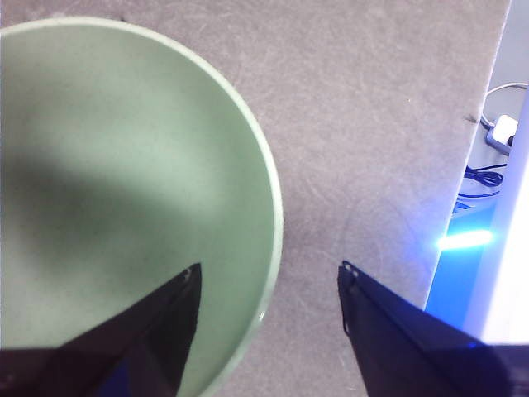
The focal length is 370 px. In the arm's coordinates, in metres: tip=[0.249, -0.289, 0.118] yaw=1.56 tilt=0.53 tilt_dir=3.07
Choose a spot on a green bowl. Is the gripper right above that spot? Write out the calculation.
Green bowl: pixel (124, 165)
Where the gripper would land: (268, 273)
Gap right in the image ≈ -0.083 m
Gap up in the image ≈ 0.061 m
Image right, in the arm's axes = (cos(yaw), sin(yaw)) = (cos(1.56), sin(1.56)) = (0.011, 1.000)
Image up, in the arm's axes = (-sin(yaw), cos(yaw)) = (-1.000, 0.011)
Move = gap right × image right + gap up × image up = -0.083 × (0.011, 1.000) + 0.061 × (-1.000, 0.011) = (-0.062, -0.082) m
New position = tip + move = (0.249, -0.289) + (-0.062, -0.082) = (0.187, -0.371) m
Distance to move = √((-0.062)² + (-0.082)²) = 0.103 m
Lined up (within 0.02 m)? 0.103 ≥ 0.02, so no
